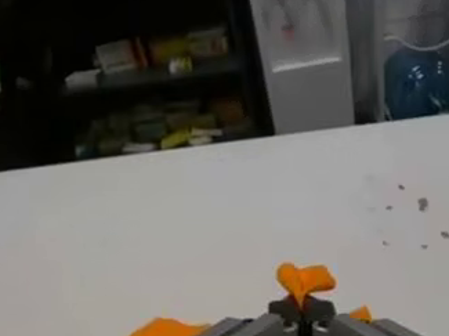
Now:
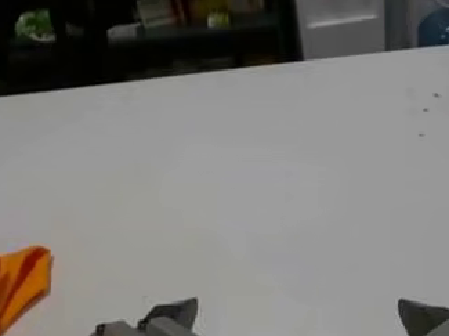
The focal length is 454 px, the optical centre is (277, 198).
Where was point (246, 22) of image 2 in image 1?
[209, 68]
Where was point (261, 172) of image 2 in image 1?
[199, 295]
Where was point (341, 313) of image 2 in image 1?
out of view
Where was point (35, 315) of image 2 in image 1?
out of view
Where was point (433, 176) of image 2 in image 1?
[400, 304]
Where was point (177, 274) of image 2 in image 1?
out of view
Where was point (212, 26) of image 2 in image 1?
[174, 72]
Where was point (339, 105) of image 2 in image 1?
[292, 200]
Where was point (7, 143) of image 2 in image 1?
out of view
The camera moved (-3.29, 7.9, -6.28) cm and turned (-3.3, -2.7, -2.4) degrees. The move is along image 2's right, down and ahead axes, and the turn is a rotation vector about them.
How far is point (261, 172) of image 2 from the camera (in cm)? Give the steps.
Match in image 1: (199, 295)
Lens distortion: small
With the camera's turn undone = (199, 295) rotated by (3.3, 2.7, 2.4) degrees = (218, 265)
Parallax in y = 265 - 172 = 93 px
Pixels from centre = 265 - 198 = 67 px
Depth = (focal length * move down - pixels from centre * move ahead) / parallax = (454 * 7.9 - 67 * (-6.28)) / 93 = (3586.6 - (-420.76)) / 93 = 4007.36 / 93 = 43.1 cm
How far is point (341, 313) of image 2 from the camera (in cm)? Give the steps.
Match in image 1: out of view, so can't triangulate
Depth by eye ~ 29.6 cm
